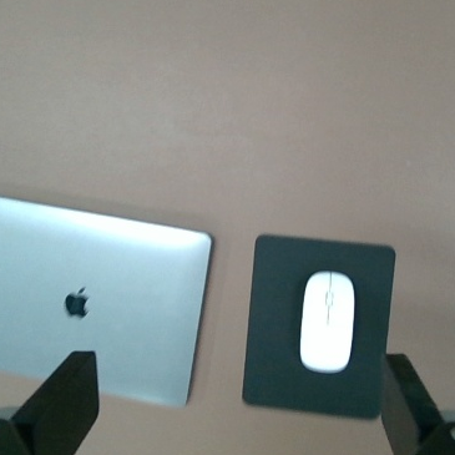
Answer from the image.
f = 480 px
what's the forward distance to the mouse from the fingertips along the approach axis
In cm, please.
Still 36.6 cm.

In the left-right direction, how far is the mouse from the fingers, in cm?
7.5 cm to the right, approximately.

